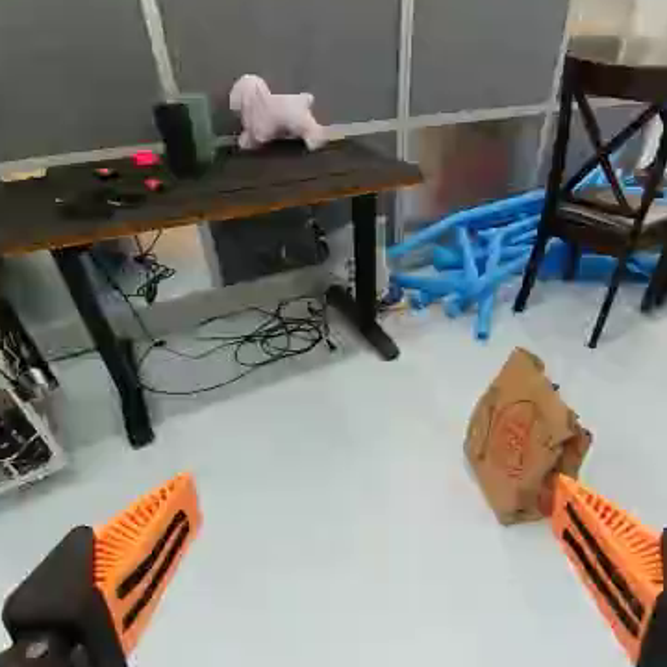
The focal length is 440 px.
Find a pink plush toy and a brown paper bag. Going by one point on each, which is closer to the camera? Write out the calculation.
Pink plush toy: pixel (271, 115), depth ≈ 144.7 cm
Brown paper bag: pixel (527, 440), depth ≈ 113.8 cm
Compare the depths: 113.8 < 144.7
Closer: brown paper bag
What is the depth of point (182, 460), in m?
1.30
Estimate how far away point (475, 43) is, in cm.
176.4
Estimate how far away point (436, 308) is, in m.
1.97
